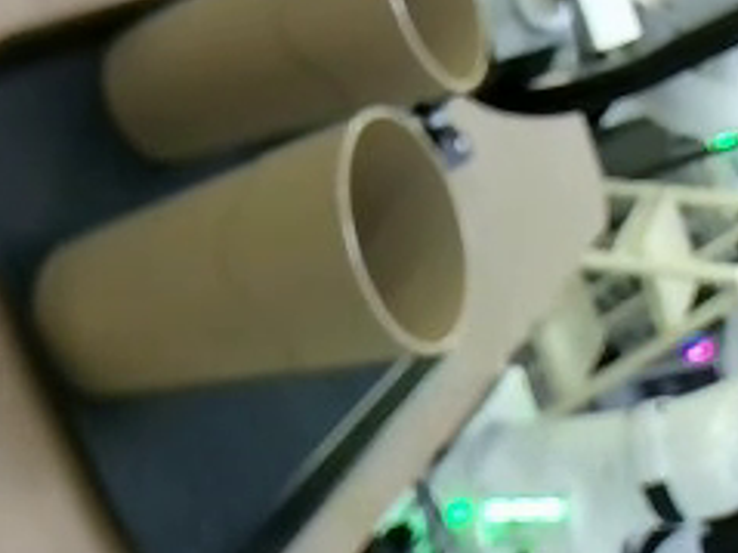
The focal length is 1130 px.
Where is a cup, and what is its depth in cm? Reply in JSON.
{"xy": [307, 261], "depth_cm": 35.5}
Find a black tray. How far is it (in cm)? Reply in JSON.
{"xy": [211, 477], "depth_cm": 50.8}
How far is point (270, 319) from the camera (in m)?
0.37
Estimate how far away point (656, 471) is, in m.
0.96
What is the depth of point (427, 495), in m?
0.97
